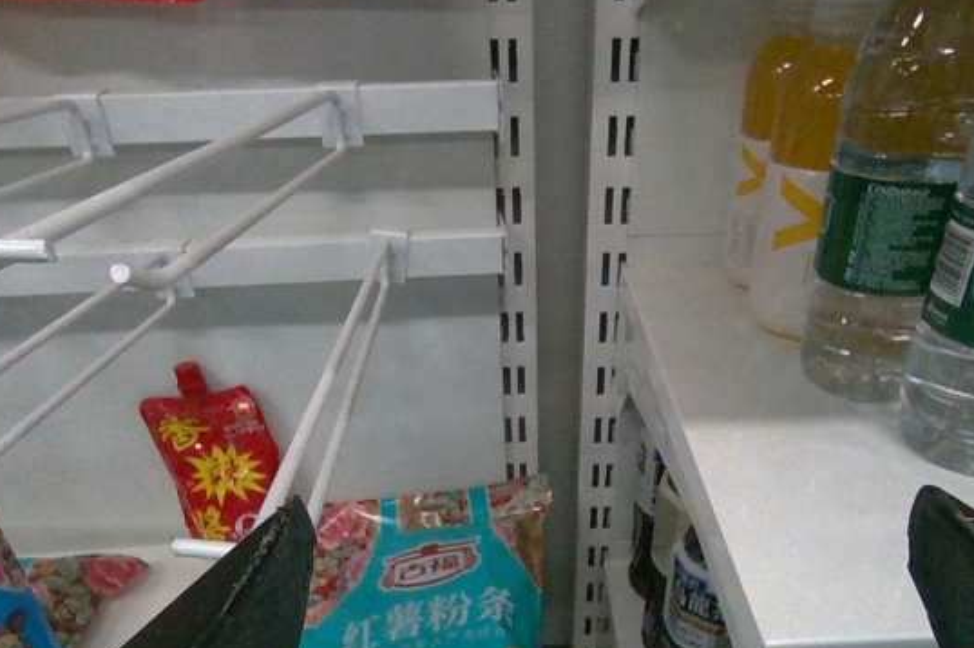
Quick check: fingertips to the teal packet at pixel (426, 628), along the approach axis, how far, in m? Approximately 0.257 m.
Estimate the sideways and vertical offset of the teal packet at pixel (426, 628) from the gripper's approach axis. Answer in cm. 8.5 cm to the left / 32.6 cm down.
